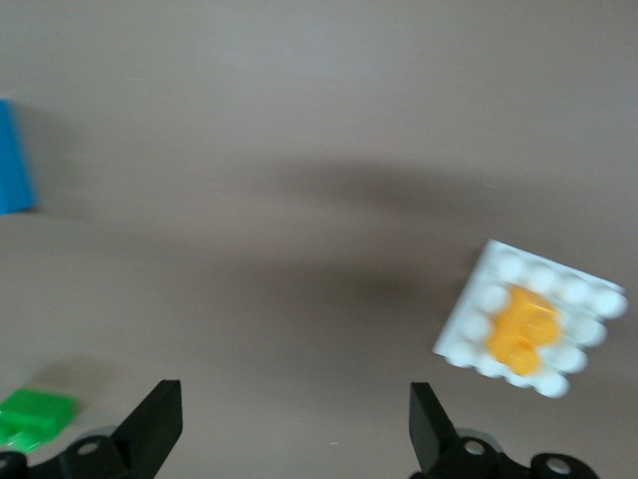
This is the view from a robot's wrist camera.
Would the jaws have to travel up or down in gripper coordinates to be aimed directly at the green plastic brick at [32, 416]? down
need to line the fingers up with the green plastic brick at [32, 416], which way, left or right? left
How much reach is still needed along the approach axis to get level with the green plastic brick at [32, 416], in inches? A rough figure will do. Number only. 9
